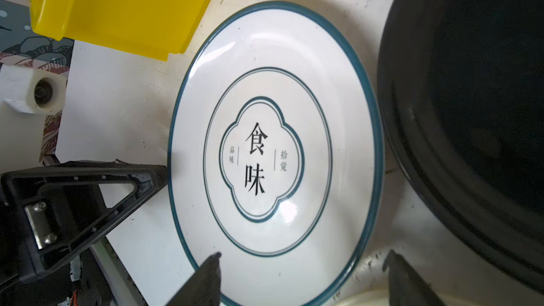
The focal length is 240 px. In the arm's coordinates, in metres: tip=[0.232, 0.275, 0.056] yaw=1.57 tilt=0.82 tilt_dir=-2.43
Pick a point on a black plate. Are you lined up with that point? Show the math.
Black plate: at (518, 51)
Going straight down, the gripper lands at: (342, 245)
Gap right in the picture ≈ 0.072 m
Gap up in the picture ≈ 0.078 m
Picture right, in the arm's axes = (cos(yaw), sin(yaw)) = (cos(1.57), sin(1.57)) = (0.001, 1.000)
Picture up, in the arm's axes = (-sin(yaw), cos(yaw)) = (-1.000, 0.001)
Move = gap right × picture right + gap up × picture up = 0.072 × (0.001, 1.000) + 0.078 × (-1.000, 0.001) = (-0.078, 0.072) m
Target = tip + move = (0.232, 0.275) + (-0.078, 0.072) = (0.154, 0.347) m
Distance to move = √((-0.078)² + 0.072²) = 0.106 m
Lined up (within 0.02 m)? 0.106 ≥ 0.02, so no
